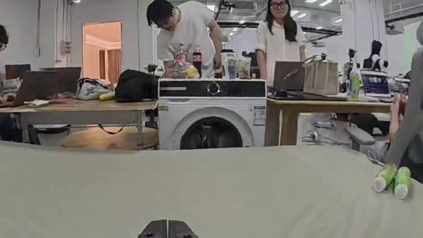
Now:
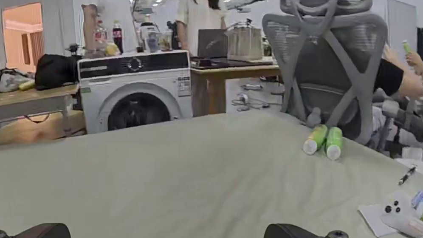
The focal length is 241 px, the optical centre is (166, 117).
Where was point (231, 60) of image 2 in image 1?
[307, 93]
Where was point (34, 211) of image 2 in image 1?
[105, 210]
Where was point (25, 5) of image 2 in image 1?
[105, 23]
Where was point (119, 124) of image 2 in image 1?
[190, 145]
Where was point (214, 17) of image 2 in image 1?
[291, 49]
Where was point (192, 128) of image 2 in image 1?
[265, 156]
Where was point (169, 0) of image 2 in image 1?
[245, 30]
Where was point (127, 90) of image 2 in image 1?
[203, 113]
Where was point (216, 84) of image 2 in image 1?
[290, 116]
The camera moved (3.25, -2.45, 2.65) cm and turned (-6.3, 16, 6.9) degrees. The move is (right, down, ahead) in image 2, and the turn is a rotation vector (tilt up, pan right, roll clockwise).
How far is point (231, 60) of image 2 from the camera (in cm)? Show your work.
Match in image 1: (307, 93)
Lens distortion: too large to triangulate
Depth by eye ≈ 143.0 cm
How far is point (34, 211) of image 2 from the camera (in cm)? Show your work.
Match in image 1: (105, 210)
Lens distortion: too large to triangulate
Depth by eye ≈ 43.9 cm
